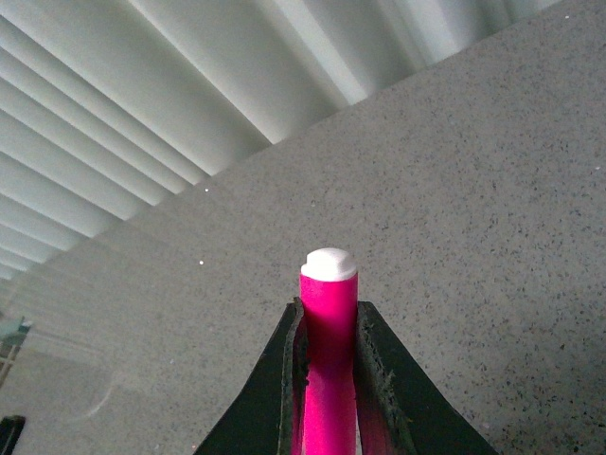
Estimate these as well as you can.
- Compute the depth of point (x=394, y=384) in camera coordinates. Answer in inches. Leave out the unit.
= 2.8
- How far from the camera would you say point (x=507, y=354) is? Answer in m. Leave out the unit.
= 0.233
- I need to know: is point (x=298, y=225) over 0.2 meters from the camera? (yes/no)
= yes
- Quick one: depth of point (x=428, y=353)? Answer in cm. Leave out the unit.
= 26.3
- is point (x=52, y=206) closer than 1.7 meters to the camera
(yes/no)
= yes
